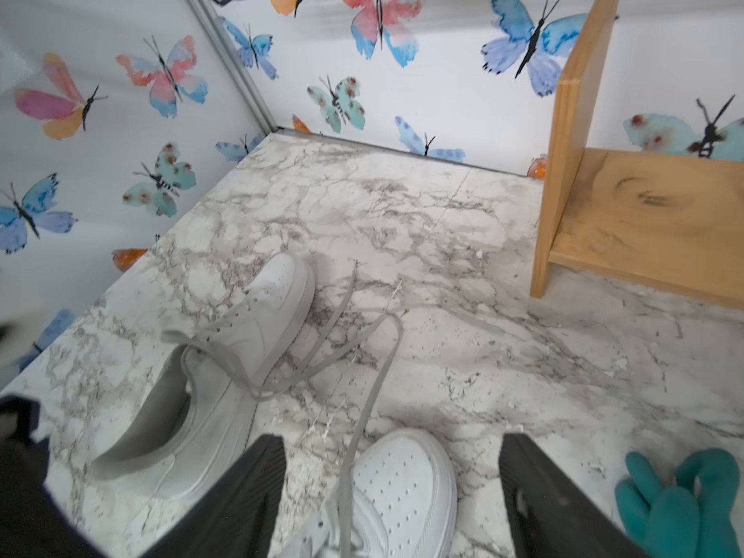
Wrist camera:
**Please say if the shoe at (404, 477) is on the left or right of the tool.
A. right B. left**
A

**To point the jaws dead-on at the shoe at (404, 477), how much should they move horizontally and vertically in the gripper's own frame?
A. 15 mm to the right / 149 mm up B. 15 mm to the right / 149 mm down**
B

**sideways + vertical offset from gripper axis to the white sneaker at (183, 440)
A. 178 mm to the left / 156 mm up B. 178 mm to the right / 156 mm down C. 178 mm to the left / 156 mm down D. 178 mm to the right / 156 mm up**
C

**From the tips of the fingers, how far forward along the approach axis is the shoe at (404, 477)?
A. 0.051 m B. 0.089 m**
B

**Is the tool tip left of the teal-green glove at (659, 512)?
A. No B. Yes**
B

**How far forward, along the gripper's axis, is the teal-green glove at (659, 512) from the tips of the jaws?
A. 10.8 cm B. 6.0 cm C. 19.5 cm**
B

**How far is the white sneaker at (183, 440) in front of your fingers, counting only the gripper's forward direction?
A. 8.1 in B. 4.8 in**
B

